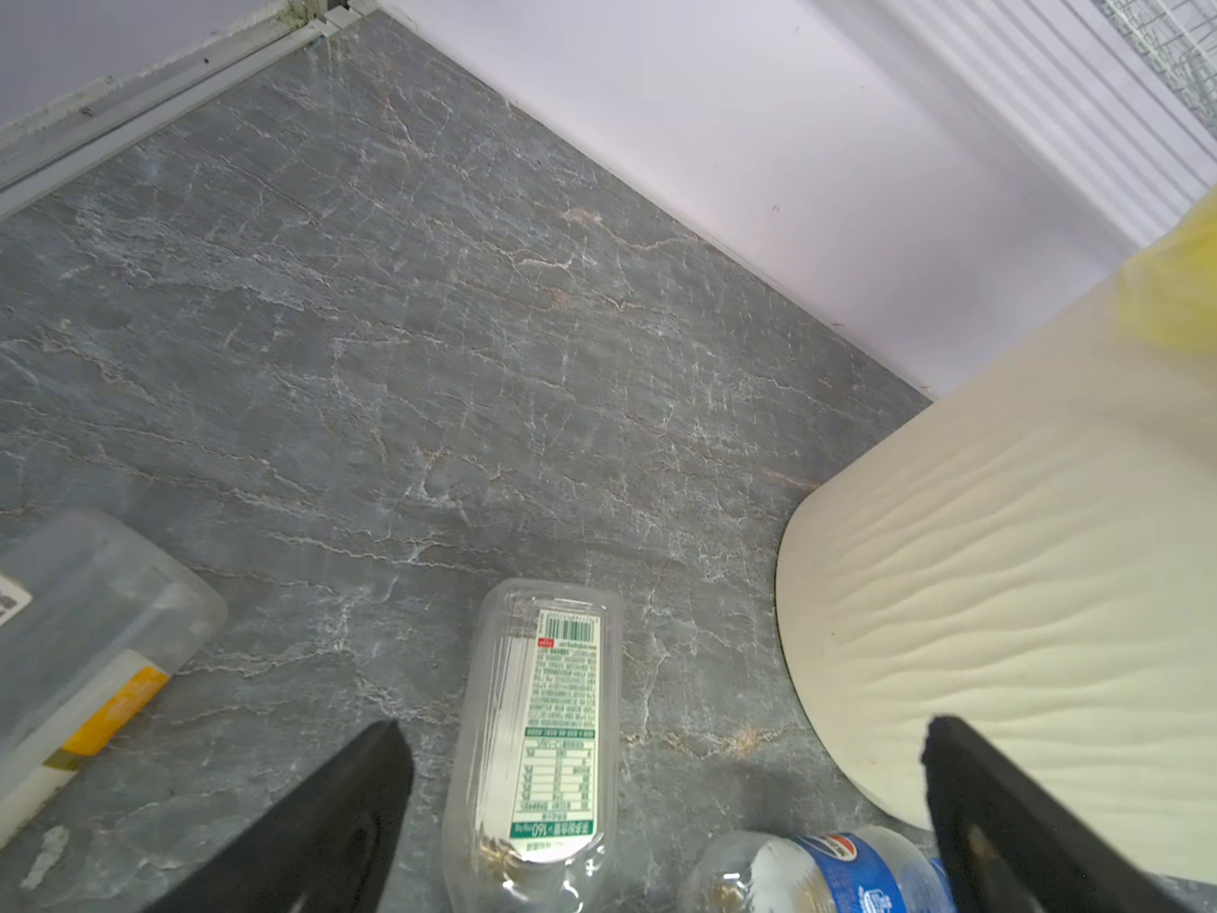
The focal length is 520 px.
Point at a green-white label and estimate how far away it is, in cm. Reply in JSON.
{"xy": [555, 802], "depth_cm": 18.2}
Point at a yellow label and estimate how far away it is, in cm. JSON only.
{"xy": [148, 680], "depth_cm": 16.8}
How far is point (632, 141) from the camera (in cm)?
45.9
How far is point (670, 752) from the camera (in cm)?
26.7
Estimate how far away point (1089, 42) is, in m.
0.350
